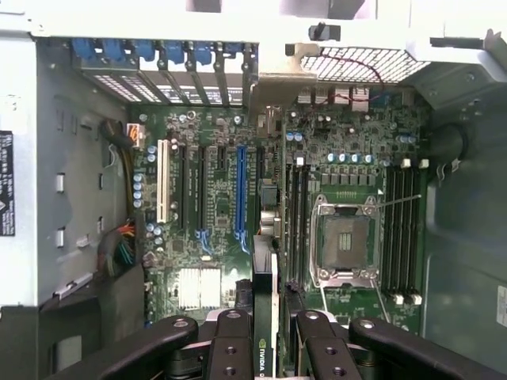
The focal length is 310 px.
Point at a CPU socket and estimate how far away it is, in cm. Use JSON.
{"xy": [344, 229], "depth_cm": 34.3}
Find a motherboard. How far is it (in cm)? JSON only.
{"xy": [326, 180], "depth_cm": 33.6}
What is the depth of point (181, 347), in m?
0.092
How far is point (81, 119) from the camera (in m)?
0.241
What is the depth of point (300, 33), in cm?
18.5
